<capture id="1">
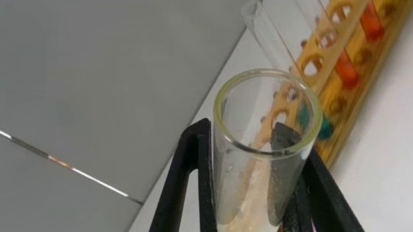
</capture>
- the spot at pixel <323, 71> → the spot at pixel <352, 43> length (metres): 0.112
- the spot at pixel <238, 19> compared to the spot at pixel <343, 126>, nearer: spot at pixel <343, 126>
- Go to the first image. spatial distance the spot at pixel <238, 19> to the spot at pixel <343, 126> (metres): 0.241
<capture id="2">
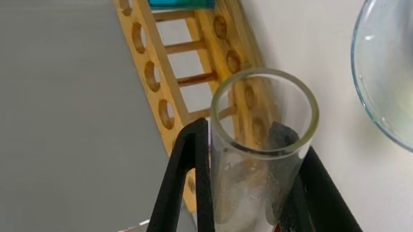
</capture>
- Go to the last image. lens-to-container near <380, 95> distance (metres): 0.240
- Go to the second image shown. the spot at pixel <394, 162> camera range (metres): 0.246
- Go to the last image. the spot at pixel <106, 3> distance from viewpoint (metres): 0.527
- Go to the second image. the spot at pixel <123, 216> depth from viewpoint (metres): 0.462
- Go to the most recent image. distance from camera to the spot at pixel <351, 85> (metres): 0.261
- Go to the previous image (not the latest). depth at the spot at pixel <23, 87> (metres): 0.410
